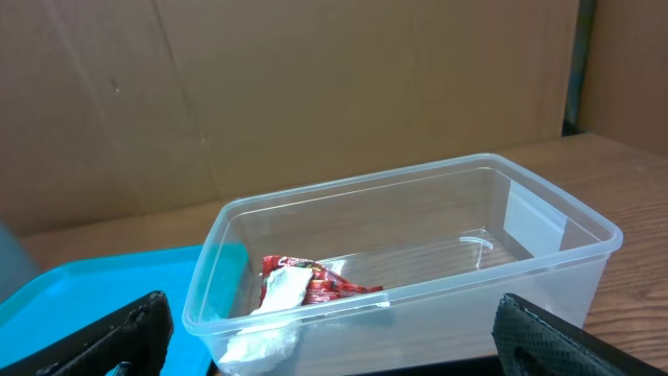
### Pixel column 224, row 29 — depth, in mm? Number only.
521

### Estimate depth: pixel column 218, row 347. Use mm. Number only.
243

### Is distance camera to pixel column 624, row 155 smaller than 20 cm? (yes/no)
no

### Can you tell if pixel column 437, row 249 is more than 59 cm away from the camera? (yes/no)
no

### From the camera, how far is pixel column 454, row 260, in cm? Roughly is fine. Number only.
38

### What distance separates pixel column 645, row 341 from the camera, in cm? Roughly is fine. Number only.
26

